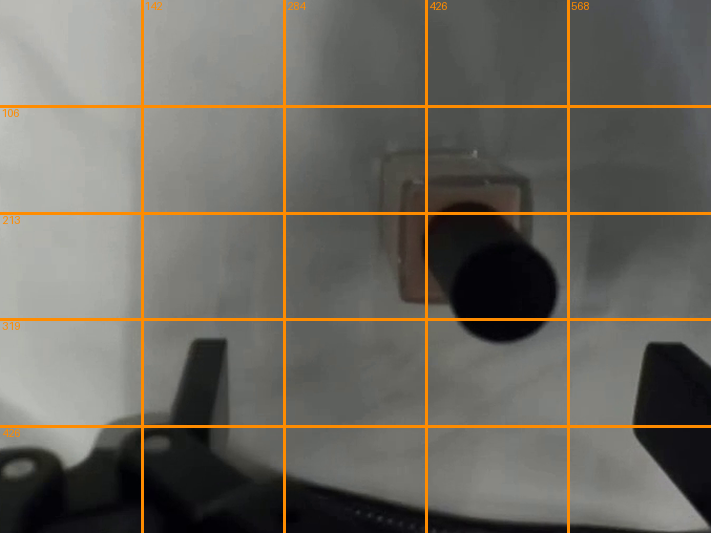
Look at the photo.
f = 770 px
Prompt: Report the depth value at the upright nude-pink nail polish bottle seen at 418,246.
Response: about 15.7 cm

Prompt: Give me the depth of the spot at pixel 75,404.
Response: about 21.0 cm

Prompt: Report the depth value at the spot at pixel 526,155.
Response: about 19.6 cm

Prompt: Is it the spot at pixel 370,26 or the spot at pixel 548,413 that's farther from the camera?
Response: the spot at pixel 548,413

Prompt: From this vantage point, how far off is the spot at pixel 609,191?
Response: about 20.0 cm

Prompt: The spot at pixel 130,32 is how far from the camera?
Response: about 18.4 cm

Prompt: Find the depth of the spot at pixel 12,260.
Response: about 19.8 cm

